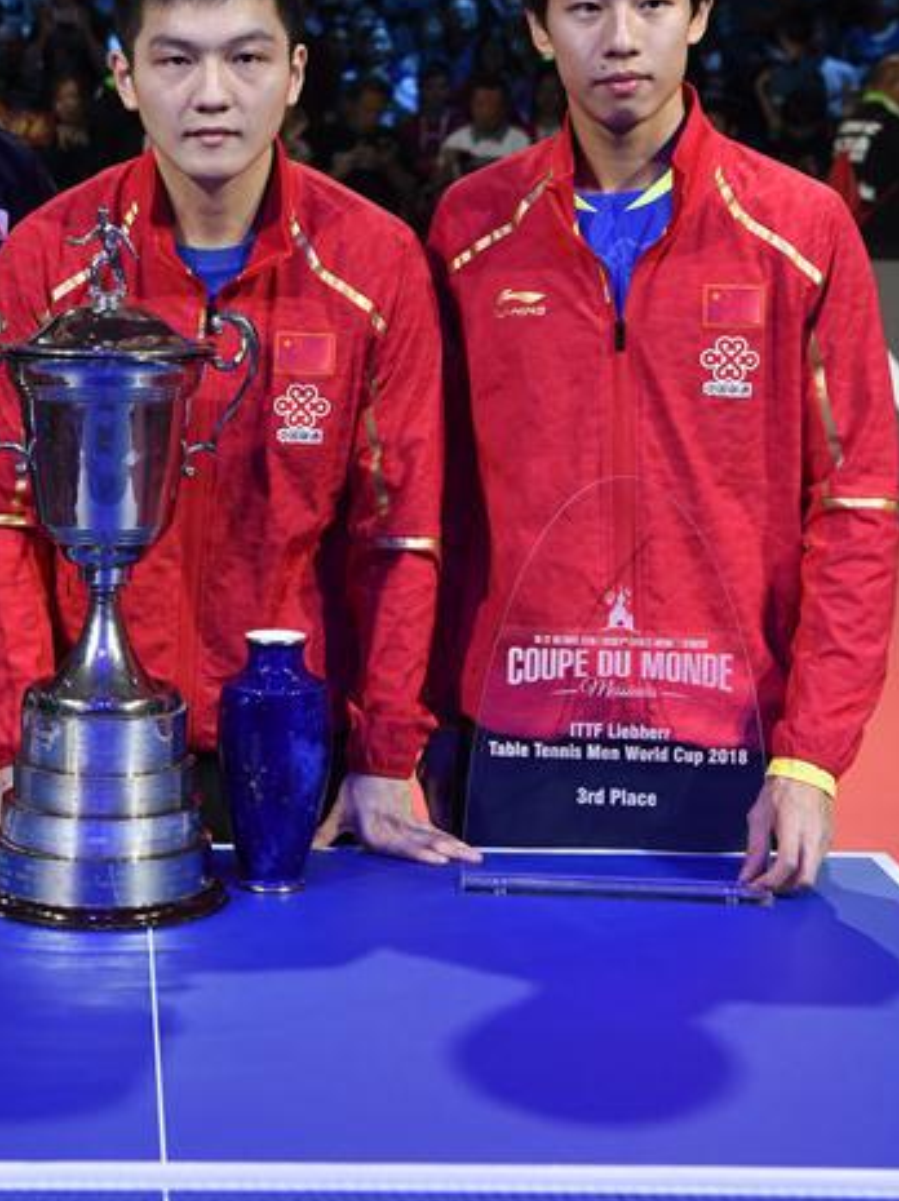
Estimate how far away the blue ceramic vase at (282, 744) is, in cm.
221.9
